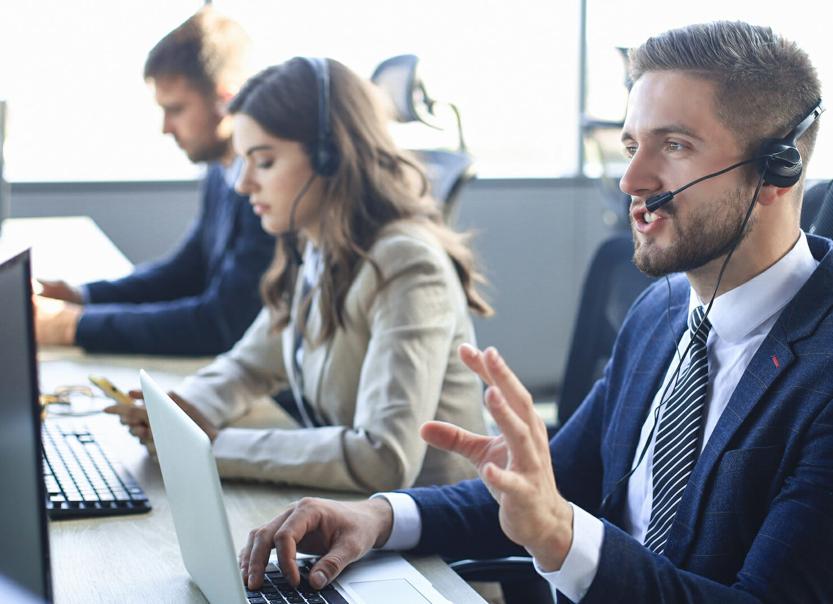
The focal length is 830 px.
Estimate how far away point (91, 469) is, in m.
1.12
